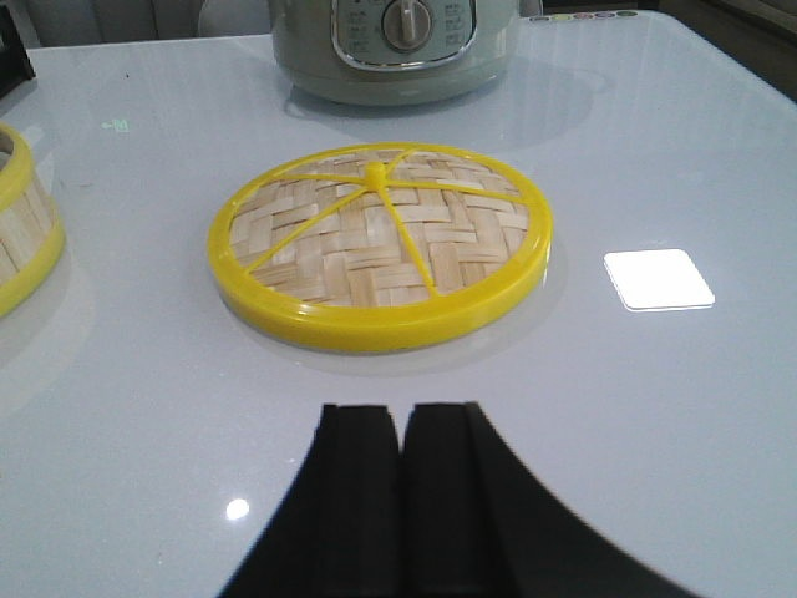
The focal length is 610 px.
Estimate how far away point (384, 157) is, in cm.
44.5
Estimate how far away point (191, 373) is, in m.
0.326
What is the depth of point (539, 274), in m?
0.359
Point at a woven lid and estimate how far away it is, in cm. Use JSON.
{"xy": [380, 242], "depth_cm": 35.6}
